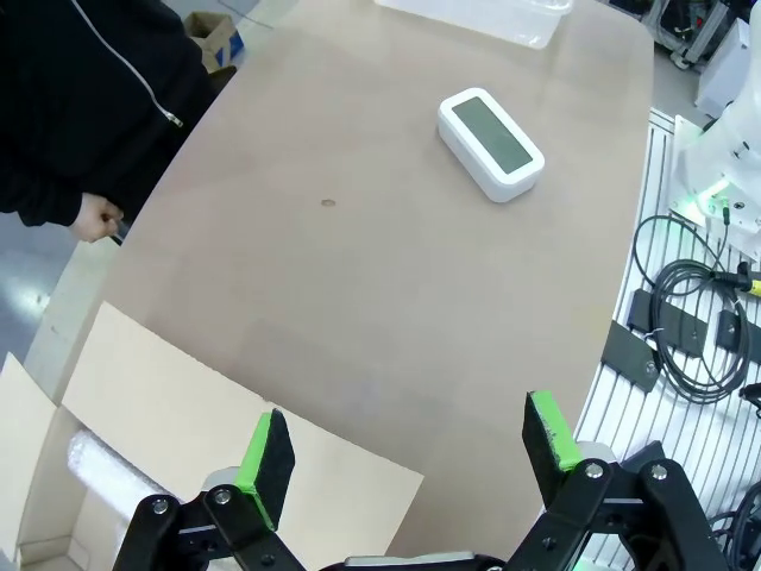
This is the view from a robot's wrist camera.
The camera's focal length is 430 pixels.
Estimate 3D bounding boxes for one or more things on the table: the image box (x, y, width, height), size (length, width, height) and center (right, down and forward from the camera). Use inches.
white digital clock: [438, 88, 107, 114]; [5.6, 3.1, 1.9]; [5.0, -6.4, 19.0] in

